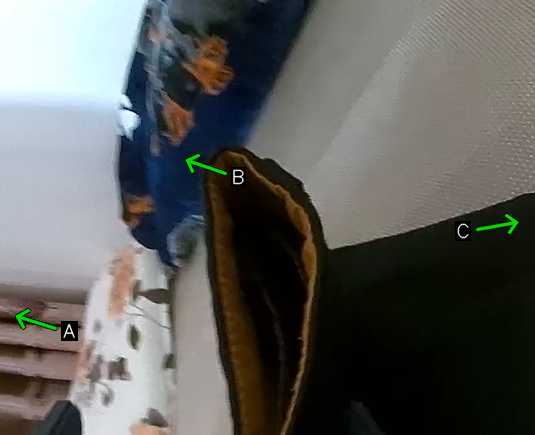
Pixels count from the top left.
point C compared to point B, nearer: Point C
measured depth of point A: 1061 millimeters
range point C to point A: 1318 millimeters
